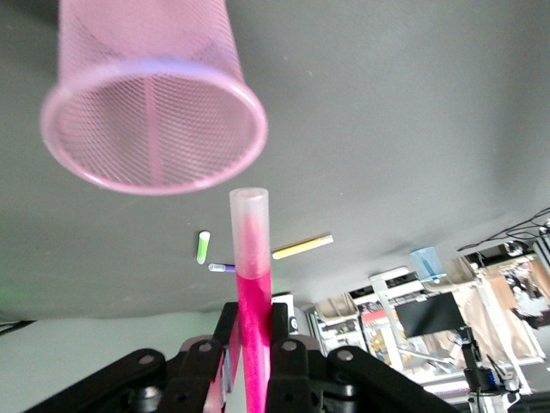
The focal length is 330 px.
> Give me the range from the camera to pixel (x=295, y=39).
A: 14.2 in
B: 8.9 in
B
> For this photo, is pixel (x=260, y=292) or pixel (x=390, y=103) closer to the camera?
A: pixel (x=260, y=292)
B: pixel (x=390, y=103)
A
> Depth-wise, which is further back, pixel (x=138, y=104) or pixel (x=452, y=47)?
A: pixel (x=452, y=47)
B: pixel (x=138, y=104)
A
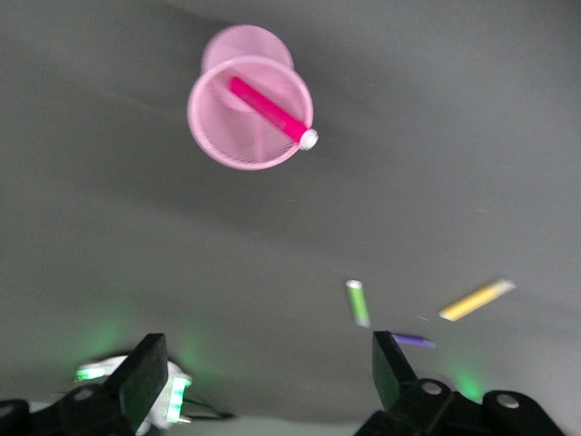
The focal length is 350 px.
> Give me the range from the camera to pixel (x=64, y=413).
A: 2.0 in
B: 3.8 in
B
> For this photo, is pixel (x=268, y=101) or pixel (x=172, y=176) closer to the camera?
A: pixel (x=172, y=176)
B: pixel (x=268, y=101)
B
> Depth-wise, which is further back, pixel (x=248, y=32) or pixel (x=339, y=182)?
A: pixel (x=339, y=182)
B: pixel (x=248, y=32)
A
